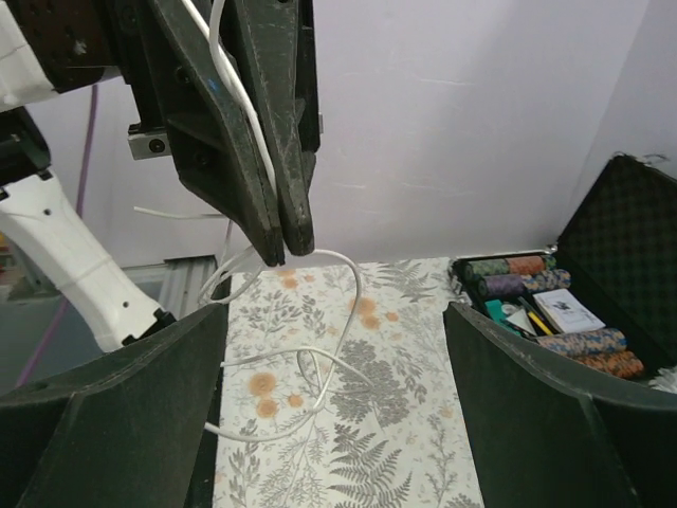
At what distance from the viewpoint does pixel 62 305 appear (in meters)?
0.703

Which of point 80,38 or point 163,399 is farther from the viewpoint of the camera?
point 80,38

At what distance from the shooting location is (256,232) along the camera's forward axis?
0.114 m

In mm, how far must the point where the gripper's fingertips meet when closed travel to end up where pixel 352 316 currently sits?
525

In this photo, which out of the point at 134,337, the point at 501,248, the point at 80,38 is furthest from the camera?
the point at 501,248

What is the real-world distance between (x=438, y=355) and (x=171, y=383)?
22.88 inches

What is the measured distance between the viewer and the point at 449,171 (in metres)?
0.786

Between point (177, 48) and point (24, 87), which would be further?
point (24, 87)

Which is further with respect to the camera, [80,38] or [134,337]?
[134,337]

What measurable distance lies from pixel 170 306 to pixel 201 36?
0.665 metres

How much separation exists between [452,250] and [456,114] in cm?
30.1

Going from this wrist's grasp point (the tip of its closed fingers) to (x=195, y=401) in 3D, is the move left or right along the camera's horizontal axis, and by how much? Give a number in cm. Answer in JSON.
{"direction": "left", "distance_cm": 3.9}

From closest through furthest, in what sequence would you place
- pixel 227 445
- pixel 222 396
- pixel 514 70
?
pixel 227 445 < pixel 222 396 < pixel 514 70

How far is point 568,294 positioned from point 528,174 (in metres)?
0.254

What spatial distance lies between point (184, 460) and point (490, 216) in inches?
33.39

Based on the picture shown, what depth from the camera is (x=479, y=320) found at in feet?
0.399

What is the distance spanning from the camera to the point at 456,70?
2.209 feet

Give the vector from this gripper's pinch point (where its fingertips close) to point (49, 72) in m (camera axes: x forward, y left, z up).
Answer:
(0.103, 0.177, 0.134)

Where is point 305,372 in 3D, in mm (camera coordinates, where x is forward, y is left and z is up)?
(604, 49, -165)

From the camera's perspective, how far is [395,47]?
25.13 inches

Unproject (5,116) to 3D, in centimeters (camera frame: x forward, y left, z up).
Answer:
(38.3, 31.0, 13.2)

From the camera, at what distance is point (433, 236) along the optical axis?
34.35 inches

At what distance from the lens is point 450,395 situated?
1.894ft

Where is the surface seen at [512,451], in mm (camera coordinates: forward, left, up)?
(92, -39, -43)

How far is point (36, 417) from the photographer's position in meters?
0.056

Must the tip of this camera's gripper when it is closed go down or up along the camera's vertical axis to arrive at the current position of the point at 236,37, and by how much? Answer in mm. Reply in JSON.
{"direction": "up", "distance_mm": 83}

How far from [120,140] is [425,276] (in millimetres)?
573
